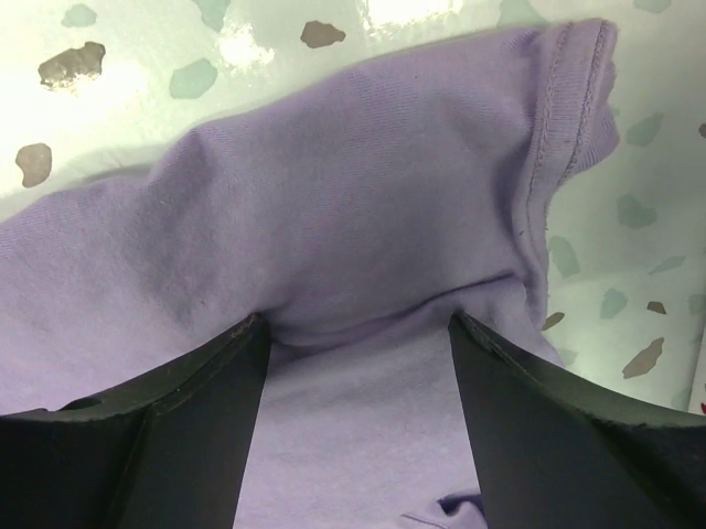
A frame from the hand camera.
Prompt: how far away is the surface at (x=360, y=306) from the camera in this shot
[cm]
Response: 14.5 centimetres

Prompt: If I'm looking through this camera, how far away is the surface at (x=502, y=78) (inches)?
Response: 4.6 inches

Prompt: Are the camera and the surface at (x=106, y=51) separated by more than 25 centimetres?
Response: No

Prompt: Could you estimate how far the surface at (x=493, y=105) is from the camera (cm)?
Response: 11.8 centimetres

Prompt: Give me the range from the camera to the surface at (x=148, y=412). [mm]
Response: 68 millimetres

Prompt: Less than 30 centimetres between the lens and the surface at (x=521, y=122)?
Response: Yes

